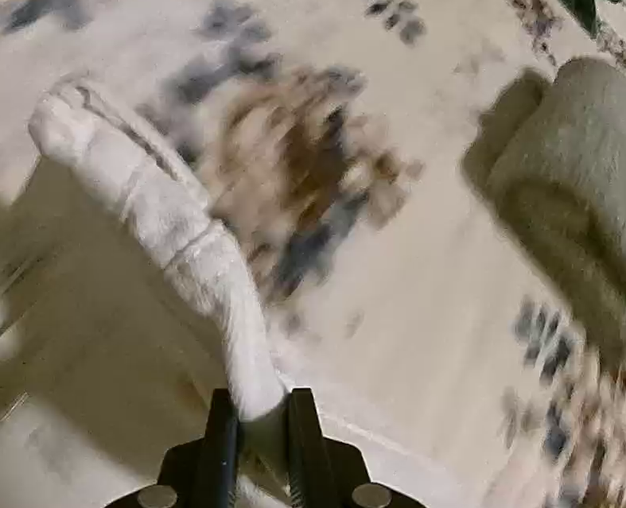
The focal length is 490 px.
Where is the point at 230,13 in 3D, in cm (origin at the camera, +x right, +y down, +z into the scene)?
(-6.4, -20.1, 36.8)

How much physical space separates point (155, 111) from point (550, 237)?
38.4 centimetres

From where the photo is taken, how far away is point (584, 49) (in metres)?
0.74

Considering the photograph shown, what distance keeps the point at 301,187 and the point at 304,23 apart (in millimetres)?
167

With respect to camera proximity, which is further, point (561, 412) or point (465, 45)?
point (465, 45)

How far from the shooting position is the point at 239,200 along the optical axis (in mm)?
320

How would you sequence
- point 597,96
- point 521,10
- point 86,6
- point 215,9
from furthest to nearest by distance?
point 521,10
point 597,96
point 215,9
point 86,6

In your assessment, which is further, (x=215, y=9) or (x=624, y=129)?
(x=624, y=129)

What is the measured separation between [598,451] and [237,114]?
1.559 feet

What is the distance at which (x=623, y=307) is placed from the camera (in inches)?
17.78

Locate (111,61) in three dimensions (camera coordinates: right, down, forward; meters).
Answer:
(-0.140, -0.140, 0.308)

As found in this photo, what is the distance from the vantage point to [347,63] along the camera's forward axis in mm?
408

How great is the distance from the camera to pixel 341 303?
329mm

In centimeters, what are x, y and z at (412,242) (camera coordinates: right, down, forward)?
(7.8, -0.9, 37.6)

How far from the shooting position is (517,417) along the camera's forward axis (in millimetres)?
377

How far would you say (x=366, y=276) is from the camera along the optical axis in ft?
1.13

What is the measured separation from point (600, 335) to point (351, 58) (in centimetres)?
38.8

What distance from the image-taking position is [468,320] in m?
0.38

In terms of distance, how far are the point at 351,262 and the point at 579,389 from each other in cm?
28.6

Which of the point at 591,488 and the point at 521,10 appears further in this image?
the point at 521,10

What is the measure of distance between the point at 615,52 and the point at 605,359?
2.682 feet

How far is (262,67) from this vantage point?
1.195ft

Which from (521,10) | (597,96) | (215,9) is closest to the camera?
(215,9)
